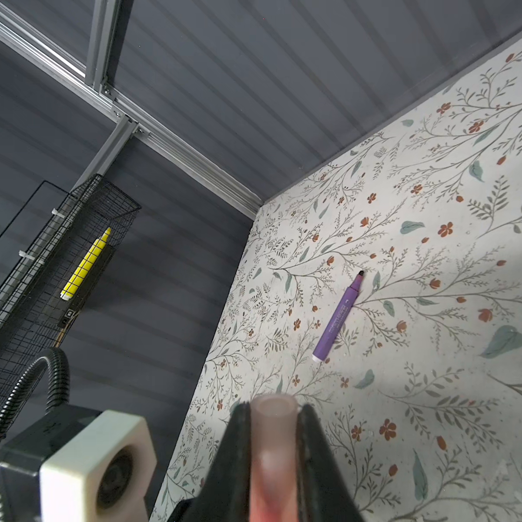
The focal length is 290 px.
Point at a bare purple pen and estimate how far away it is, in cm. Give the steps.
Location: (339, 316)
Edge pixels: (316, 360), (362, 271)
Size in pixels = sqrt((362 - 316)^2 + (360 - 271)^2) = 100 px
Physical size ≈ 12.1 cm
Depth = focal length * physical size / size in pixels = 290 * 12.1 / 100 = 35.1 cm
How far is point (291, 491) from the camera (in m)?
0.082
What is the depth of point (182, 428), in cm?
63.6
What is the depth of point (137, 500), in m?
0.119
